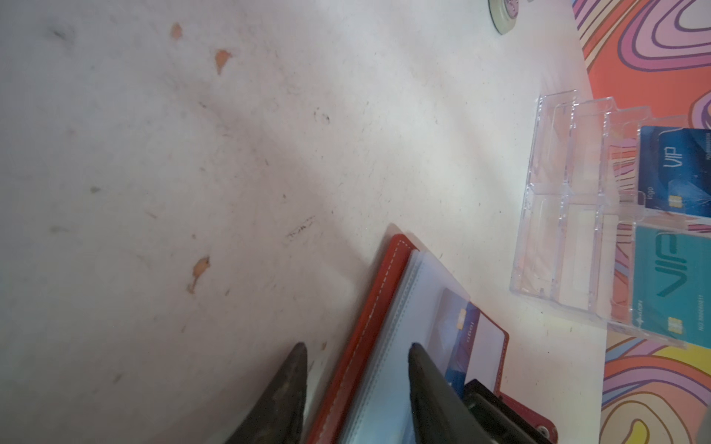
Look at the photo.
Measure how far the spot at pixel (369, 425) and the spot at pixel (557, 204) are from each other. Report lengths in centimeters. Answer in a sentence.
The distance is about 26.0 centimetres.
How far is the spot at pixel (93, 178) from me, looking through this camera (centimeters)? Answer in a sentence.
The depth is 6.3 centimetres.
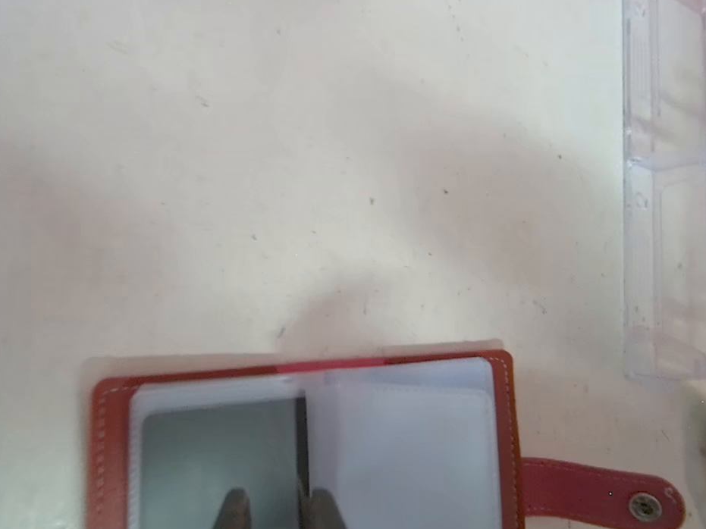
Measure how far the spot at pixel (293, 79) and the spot at pixel (315, 366) are from each other. Report lengths in centimeters. Answer in a sentence.
The distance is about 9.6 centimetres.
How far is the spot at pixel (293, 79) from me, looking through this camera (centimeters)? Answer in a sentence.
The depth is 18.0 centimetres.
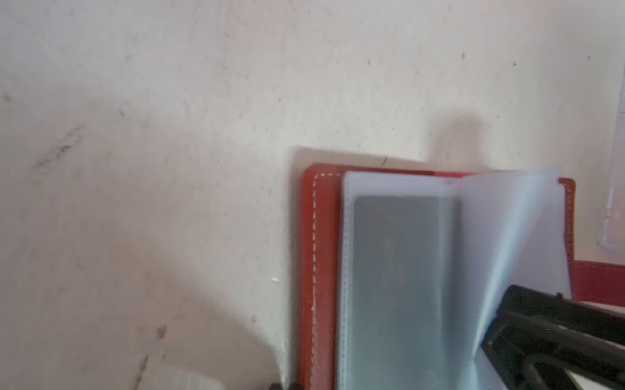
Measure how far the spot at pixel (35, 357) and the spot at pixel (358, 126) are from each other. Report lengths in centimeters. Answer in a sentence.
The distance is about 10.5 centimetres.
How far is the spot at pixel (35, 357) from me, looking through this camera (centimeters)? Answer in a sentence.
The depth is 6.3 centimetres.
